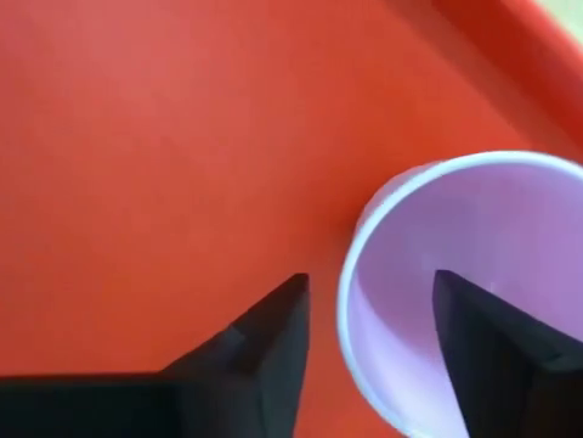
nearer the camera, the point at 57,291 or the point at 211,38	point at 211,38
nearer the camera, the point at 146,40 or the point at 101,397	point at 101,397
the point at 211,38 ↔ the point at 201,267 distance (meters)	0.11
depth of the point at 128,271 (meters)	0.22
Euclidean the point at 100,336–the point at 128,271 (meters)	0.04
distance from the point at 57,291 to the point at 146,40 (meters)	0.14
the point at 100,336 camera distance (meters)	0.23
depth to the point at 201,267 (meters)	0.21
